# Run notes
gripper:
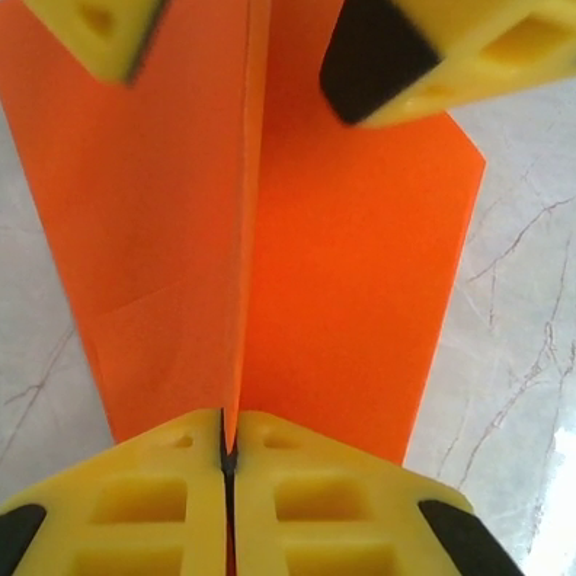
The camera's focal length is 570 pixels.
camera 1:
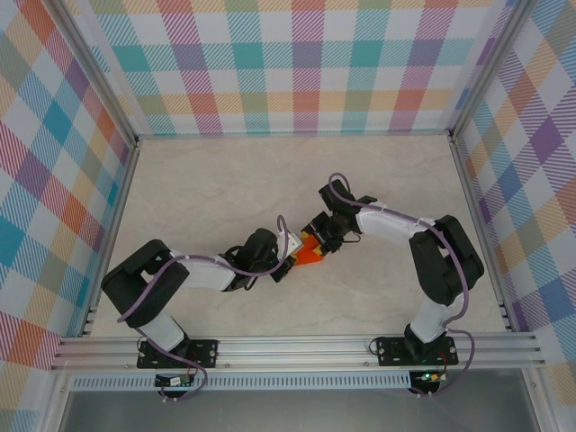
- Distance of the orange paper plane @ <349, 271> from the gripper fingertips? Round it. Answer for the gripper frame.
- The gap is 5 centimeters.
